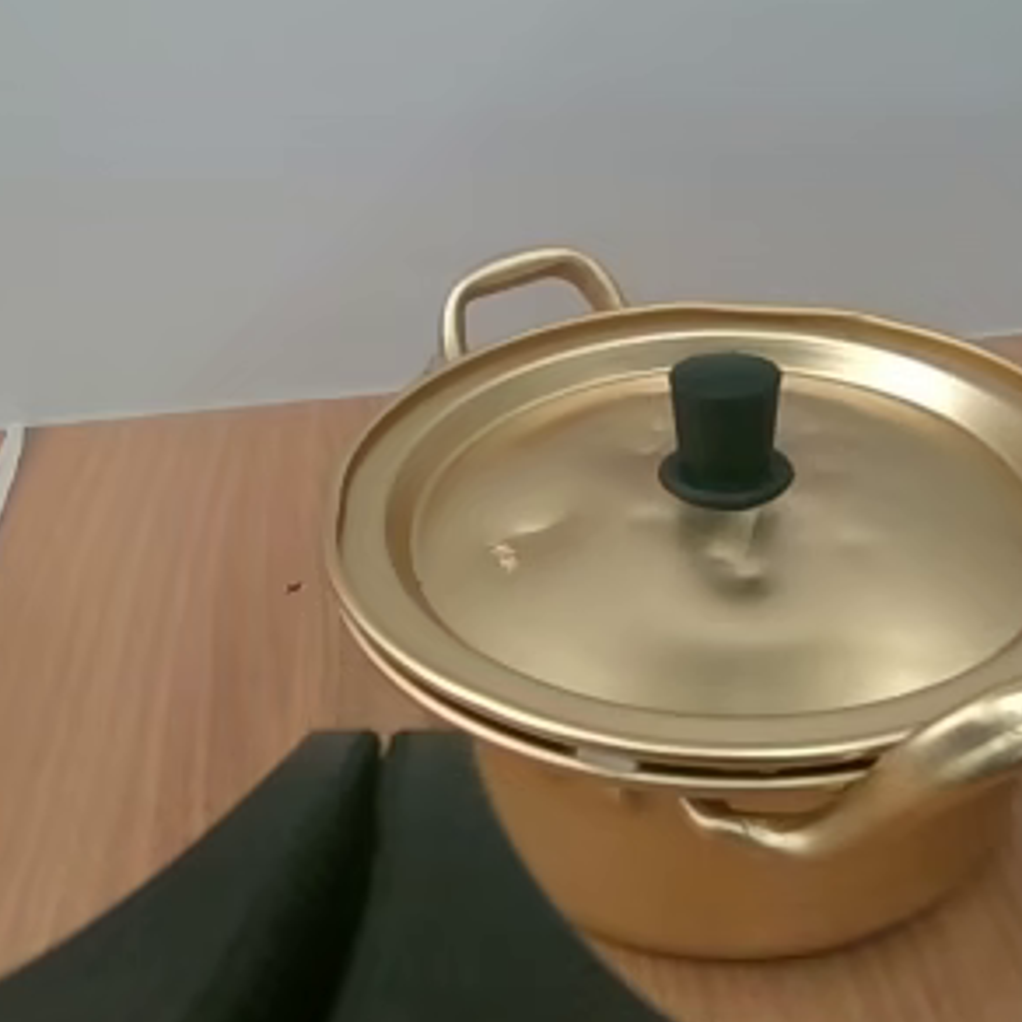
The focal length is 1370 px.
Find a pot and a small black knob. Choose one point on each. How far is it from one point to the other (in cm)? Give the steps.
Pot: at (761, 586), depth ~ 25.7 cm
Small black knob: at (729, 470), depth ~ 27.6 cm
Gap in the image plane ~ 2.2 cm
Depth gap = 27.6 - 25.7 = 1.9 cm
Distance = sqrt(gap in the image plane**2 + depth gap**2) = sqrt(2.2**2 + 1.9**2) = 2.9 cm
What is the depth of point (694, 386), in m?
0.273
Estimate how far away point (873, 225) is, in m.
0.480
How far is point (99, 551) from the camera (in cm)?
41.8
